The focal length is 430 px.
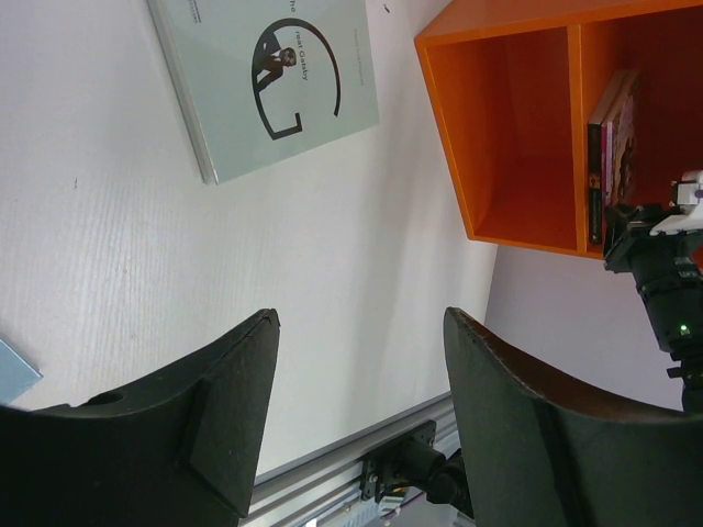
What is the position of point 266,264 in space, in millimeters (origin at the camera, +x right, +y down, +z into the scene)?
(-86, 0, 407)

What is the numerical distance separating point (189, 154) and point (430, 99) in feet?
1.19

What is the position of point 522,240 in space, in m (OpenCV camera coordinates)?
(0.264, -0.037, 0.684)

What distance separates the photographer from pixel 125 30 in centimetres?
27.9

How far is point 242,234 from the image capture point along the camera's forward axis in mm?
379

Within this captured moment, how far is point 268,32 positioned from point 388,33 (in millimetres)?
193

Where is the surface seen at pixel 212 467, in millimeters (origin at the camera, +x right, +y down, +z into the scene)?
(-29, 41, 85)

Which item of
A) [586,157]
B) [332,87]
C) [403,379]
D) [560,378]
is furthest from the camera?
[403,379]

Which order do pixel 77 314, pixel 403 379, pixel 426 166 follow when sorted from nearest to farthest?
pixel 77 314 < pixel 426 166 < pixel 403 379

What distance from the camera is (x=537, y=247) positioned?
67.0cm

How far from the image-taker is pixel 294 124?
38.2 centimetres

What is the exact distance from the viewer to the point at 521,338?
2.832 feet

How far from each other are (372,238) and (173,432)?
469 mm

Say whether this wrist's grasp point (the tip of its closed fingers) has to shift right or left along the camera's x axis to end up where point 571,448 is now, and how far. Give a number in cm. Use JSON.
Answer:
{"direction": "right", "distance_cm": 2.8}

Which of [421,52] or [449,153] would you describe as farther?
[449,153]

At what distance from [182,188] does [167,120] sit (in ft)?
0.17

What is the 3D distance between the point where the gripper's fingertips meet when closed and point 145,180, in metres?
0.23

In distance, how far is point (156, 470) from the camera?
6.3 centimetres

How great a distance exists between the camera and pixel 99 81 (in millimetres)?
272

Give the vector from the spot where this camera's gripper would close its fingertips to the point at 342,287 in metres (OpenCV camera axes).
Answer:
(-0.018, 0.008, 0.352)

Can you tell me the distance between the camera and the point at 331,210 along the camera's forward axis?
0.46 m

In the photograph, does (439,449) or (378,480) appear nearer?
(378,480)

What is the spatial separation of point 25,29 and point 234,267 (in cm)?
20.9

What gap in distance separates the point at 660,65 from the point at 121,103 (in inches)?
26.98

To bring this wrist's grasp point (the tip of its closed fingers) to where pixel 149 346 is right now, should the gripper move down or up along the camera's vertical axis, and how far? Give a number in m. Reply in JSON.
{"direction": "down", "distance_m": 0.045}

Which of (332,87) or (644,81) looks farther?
(644,81)

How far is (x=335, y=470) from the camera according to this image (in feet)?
1.83
